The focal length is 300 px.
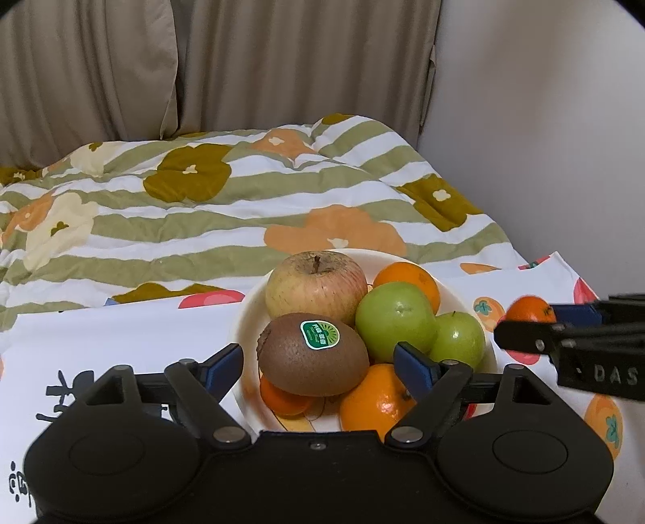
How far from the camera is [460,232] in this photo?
25.94 inches

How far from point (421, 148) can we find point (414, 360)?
4.455 ft

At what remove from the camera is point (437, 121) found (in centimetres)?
107.9

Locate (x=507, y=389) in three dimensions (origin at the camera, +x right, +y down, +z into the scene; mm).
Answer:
(58, 34, 75)

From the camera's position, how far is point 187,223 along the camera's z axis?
0.616 meters

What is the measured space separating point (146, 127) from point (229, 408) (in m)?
1.076

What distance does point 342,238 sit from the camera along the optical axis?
615mm

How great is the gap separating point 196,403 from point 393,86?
4.546 feet

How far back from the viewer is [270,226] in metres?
0.622

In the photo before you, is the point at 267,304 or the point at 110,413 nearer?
the point at 110,413

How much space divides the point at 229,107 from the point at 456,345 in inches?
45.73

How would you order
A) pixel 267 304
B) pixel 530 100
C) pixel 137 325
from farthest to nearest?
pixel 530 100 > pixel 137 325 > pixel 267 304

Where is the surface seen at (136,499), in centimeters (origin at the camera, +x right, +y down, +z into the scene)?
(-3.3, 4.0, 3.6)

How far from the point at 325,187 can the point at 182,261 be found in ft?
1.228

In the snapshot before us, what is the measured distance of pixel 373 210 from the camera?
26.44 inches

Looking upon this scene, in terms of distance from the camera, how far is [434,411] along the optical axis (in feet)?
0.230

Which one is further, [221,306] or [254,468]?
[221,306]

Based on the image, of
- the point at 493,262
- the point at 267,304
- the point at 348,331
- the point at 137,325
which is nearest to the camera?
the point at 348,331

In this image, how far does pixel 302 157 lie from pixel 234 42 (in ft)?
1.810

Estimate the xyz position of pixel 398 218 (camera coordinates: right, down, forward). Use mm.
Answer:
(185, -140, 663)

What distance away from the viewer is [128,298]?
0.473 meters

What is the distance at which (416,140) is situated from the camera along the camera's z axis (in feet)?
4.062

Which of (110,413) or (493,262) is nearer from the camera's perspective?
(110,413)
